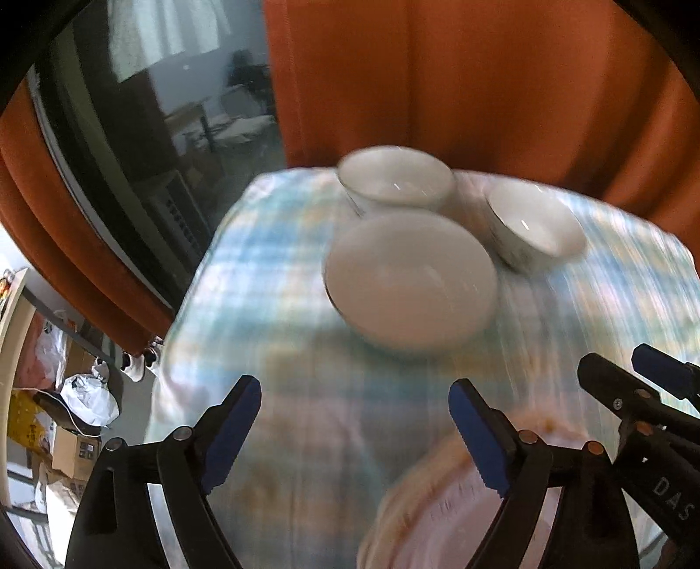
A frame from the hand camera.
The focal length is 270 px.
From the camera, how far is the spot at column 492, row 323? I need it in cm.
Looking through the camera, the spot at column 492, row 323 is about 23.1 centimetres away.
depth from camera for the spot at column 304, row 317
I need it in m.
The depth of the spot at column 304, row 317 is 0.243 metres.
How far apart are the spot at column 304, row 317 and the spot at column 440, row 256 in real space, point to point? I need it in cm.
As the crow flies, the spot at column 304, row 317 to the spot at column 440, row 256 is 13.1 centimetres.
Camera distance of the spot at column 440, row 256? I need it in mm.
In this image, the depth of the spot at column 440, row 256 is roughly 214 millimetres.
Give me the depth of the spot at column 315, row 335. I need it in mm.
In camera coordinates, the spot at column 315, row 335 has a depth of 232 millimetres.
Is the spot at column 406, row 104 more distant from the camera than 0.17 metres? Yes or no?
yes
